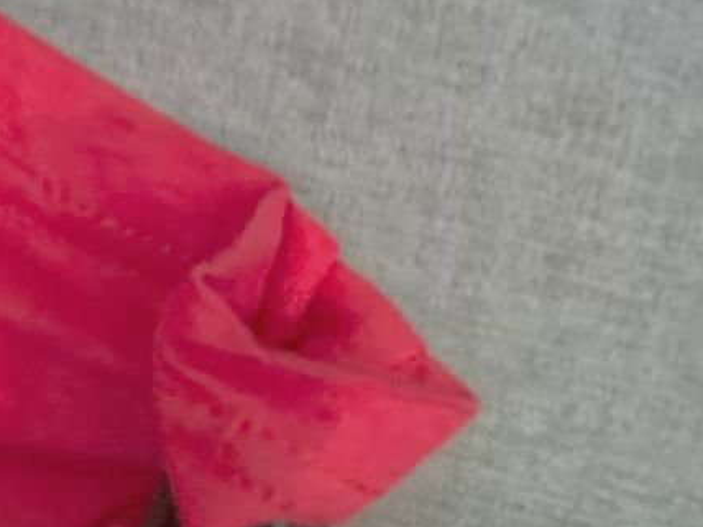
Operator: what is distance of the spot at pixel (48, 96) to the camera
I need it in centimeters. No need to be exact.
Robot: 9
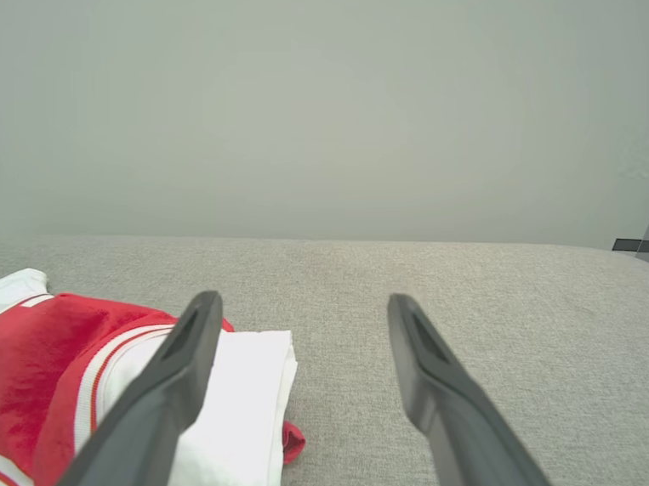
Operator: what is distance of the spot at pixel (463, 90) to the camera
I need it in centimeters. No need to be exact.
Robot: 57
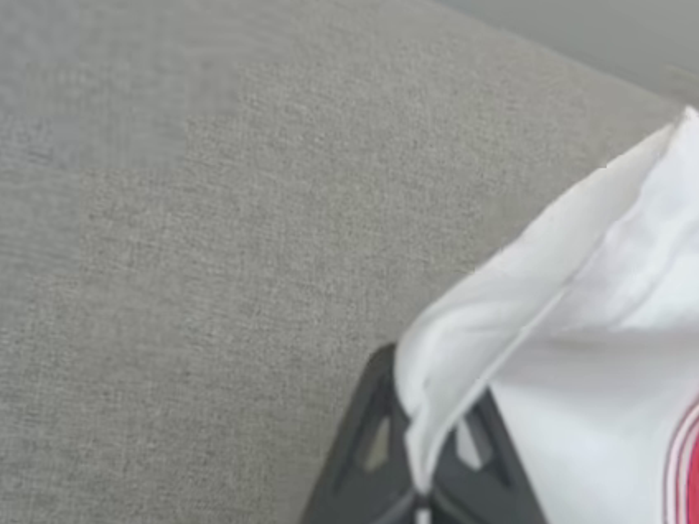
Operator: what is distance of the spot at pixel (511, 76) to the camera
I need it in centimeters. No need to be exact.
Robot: 46
